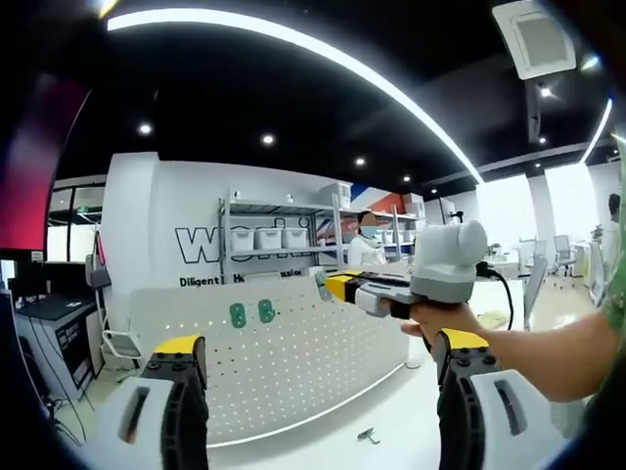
The z-distance from the camera to the point at (408, 208) is 4.87 m.
The direct distance between the point at (408, 211) and the point at (283, 241) works out to 3.69 m.
The vector from the point at (166, 327) to the point at (396, 178) has a length of 5.05 m.
